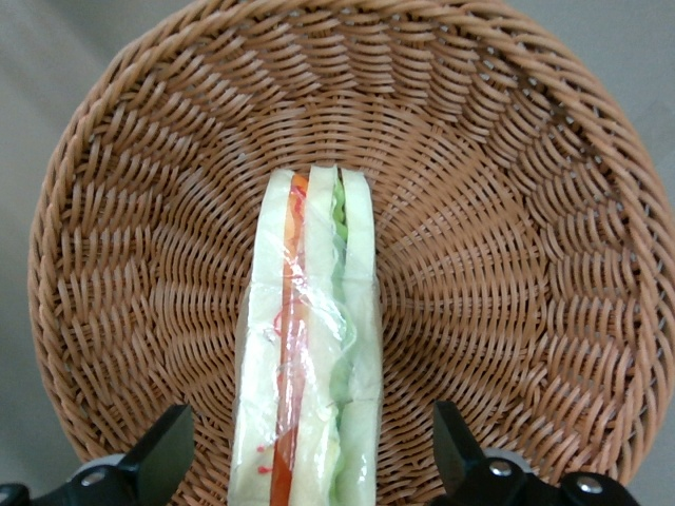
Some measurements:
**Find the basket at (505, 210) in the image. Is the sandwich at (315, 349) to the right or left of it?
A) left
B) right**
A

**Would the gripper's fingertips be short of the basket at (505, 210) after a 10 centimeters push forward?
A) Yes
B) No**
B

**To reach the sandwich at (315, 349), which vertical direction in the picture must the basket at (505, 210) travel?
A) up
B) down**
B

